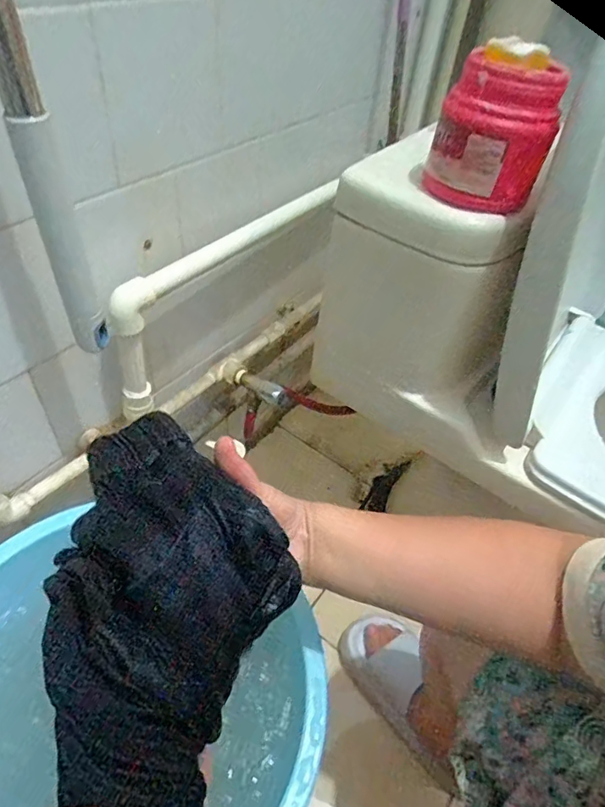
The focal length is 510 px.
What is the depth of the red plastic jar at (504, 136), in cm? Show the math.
Endpoints: (519, 38), (468, 210)
True span ≈ 15.5 cm
Span in pixels = sqrt((519 - 468)^2 + (210 - 38)^2) = 179 px
Depth = focal length * true span / span in pixels = 510 * 15.5 / 179 = 44.2 cm
